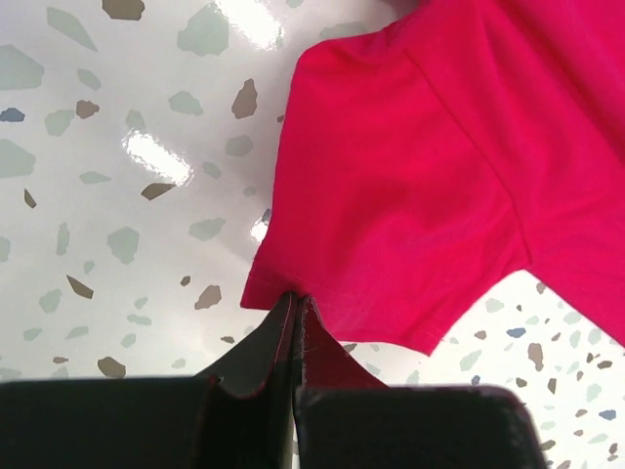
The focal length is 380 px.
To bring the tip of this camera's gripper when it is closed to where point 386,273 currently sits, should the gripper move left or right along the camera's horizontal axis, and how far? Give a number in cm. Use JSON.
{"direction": "right", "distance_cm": 5.1}

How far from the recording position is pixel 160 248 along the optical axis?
8.71 inches

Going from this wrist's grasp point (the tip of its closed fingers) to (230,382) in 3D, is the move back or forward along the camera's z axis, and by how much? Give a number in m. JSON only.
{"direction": "back", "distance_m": 0.079}

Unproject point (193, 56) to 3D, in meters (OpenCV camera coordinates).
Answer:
(-0.063, -0.091, 0.190)

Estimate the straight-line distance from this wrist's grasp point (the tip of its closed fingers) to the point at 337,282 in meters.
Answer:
0.088

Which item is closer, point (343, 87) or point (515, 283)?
point (343, 87)

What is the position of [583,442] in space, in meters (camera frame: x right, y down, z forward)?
(0.242, 0.187, 0.344)

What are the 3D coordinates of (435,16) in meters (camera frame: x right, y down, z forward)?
(0.060, -0.114, 0.194)

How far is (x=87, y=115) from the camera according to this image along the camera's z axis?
7.53 inches

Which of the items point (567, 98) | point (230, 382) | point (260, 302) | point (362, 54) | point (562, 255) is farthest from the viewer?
point (562, 255)

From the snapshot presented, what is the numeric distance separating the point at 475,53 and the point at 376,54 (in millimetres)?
55

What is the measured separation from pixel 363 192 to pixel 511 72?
106 mm

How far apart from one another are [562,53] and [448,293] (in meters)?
0.155

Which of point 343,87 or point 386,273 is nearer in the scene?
point 343,87

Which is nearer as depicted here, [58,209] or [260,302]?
[260,302]

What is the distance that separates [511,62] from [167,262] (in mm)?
227

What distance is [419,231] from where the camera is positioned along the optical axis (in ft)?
0.765

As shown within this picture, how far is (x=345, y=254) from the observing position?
0.228m

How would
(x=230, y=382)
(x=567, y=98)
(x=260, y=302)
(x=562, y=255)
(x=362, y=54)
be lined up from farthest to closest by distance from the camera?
(x=562, y=255)
(x=567, y=98)
(x=362, y=54)
(x=260, y=302)
(x=230, y=382)

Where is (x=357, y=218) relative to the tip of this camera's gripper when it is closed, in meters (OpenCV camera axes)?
(0.031, -0.036, 0.077)

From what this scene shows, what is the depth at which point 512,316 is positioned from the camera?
0.917ft

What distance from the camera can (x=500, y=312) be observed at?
27.7cm

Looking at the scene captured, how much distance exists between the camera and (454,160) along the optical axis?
0.230m

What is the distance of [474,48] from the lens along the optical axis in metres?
0.203

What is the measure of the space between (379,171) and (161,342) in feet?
0.569

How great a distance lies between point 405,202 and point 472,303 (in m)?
0.094

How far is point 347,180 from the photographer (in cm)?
22.0
